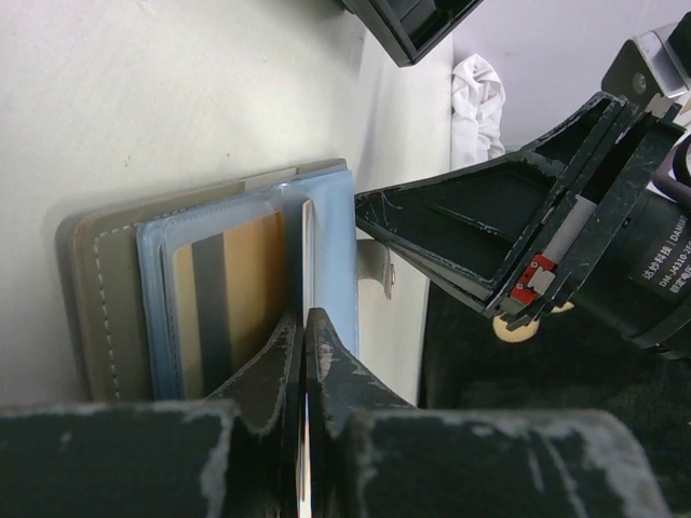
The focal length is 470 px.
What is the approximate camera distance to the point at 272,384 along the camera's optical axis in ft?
0.279

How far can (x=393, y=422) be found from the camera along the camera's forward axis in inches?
1.31

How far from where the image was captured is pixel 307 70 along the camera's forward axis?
0.177m

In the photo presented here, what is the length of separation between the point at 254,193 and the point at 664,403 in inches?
18.34

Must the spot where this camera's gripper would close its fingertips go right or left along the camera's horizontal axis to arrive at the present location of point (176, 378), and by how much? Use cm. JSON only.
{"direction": "left", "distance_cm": 2.4}

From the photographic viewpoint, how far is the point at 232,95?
127 mm

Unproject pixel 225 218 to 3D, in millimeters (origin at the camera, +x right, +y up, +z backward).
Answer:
(-30, 10, -113)

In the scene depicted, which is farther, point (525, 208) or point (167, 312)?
point (525, 208)

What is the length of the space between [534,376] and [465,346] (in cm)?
7.0

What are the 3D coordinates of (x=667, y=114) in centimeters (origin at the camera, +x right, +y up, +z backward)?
(11.9, 5.3, -18.1)

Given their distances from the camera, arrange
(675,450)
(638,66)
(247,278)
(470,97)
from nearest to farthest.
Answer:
(247,278) < (638,66) < (675,450) < (470,97)

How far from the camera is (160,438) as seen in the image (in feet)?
0.103

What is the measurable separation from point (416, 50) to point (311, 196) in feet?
0.325

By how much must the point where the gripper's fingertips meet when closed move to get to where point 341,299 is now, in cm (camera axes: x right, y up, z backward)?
(1.1, 0.2, -4.3)

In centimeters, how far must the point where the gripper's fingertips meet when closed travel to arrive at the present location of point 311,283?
1.5

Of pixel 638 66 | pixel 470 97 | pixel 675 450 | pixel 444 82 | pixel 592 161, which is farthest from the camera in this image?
pixel 470 97

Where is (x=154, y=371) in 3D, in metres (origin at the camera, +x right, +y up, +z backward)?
(-0.040, -0.024, -0.095)

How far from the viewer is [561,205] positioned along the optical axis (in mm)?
183

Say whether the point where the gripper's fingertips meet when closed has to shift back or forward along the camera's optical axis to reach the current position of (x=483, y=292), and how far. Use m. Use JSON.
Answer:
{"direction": "forward", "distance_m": 0.047}

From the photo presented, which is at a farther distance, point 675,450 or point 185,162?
point 675,450

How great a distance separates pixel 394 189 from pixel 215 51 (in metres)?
0.115

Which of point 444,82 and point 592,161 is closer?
point 592,161

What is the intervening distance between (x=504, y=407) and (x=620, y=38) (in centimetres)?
53.5

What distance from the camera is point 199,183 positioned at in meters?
0.114

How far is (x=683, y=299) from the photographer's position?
178mm

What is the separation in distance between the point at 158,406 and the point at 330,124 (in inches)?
7.23

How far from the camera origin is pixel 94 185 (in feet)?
0.271
